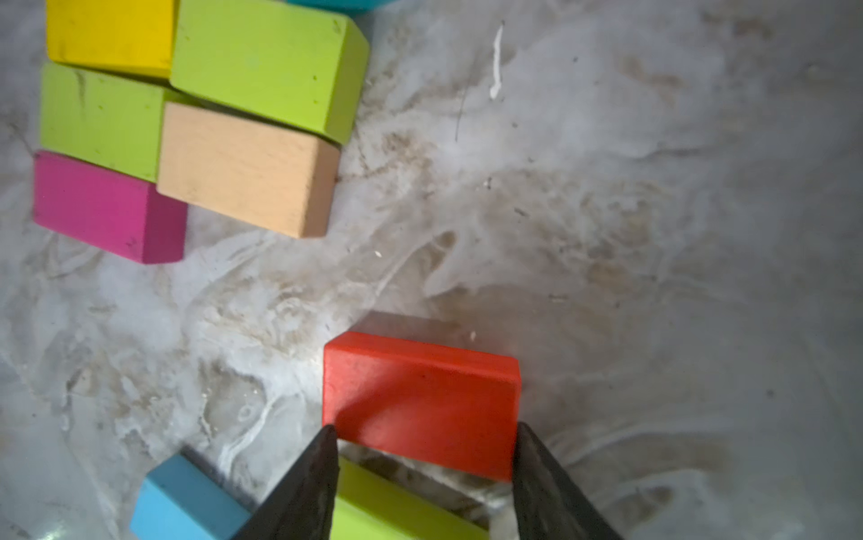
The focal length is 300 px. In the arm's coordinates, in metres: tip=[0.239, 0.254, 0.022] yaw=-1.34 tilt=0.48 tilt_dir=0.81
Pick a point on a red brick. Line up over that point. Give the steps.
Red brick: pixel (420, 402)
Spot straight below the gripper: (427, 441)
Offset right in the image ≈ 0.000 m
Offset up in the image ≈ 0.016 m
Image right, in the arm's axes = (cos(yaw), sin(yaw)) = (cos(-1.34), sin(-1.34)) = (0.229, -0.973)
Image up, in the arm's axes = (-sin(yaw), cos(yaw)) = (0.973, 0.229)
Move = offset right * image right + offset up * image up = 0.000 * (0.229, -0.973) + 0.016 * (0.973, 0.229) = (0.016, 0.004) m
Goal = tip + move = (0.239, 0.254) + (0.016, 0.004) = (0.255, 0.258) m
Distance to move = sqrt(0.016^2 + 0.004^2) = 0.016 m
Lined up to begin with (within 0.02 m)? 0.016 < 0.02, so yes
